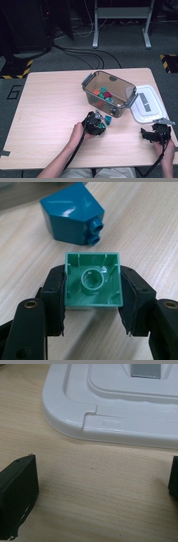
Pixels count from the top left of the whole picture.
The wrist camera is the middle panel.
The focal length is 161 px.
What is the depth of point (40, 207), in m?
0.139
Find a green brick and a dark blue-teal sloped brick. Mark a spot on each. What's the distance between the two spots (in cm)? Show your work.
Green brick: at (93, 284), depth ≈ 9.1 cm
Dark blue-teal sloped brick: at (74, 213), depth ≈ 10.1 cm
Gap across the image ≈ 4.5 cm
Depth gap = 10.1 − 9.1 = 1.0 cm
Distance = √(gap across the image² + depth gap²) = √(4.5² + 1.0²) = 4.6 cm
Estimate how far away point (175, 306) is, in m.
0.066
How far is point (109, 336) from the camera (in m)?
0.105
